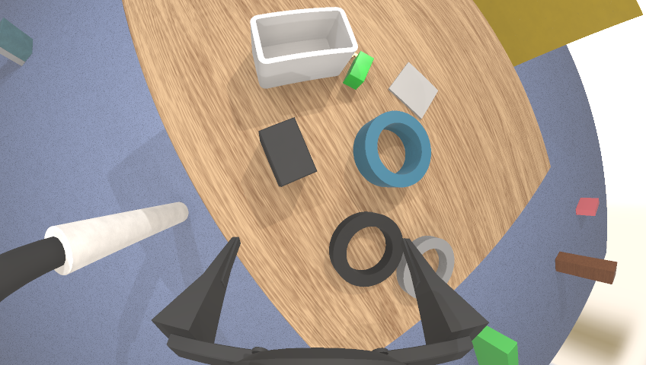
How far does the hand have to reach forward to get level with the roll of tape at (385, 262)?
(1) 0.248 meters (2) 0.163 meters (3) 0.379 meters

(2) 0.163 meters

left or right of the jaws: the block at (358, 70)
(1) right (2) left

(1) right

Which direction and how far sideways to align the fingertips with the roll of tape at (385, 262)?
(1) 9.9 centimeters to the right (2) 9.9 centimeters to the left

(1) 9.9 centimeters to the right

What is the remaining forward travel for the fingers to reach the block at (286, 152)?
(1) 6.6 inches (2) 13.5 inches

(1) 6.6 inches

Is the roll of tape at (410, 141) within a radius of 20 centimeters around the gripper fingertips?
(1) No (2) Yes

(1) No

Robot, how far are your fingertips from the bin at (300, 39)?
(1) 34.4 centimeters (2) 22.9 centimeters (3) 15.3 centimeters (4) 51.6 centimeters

(1) 34.4 centimeters

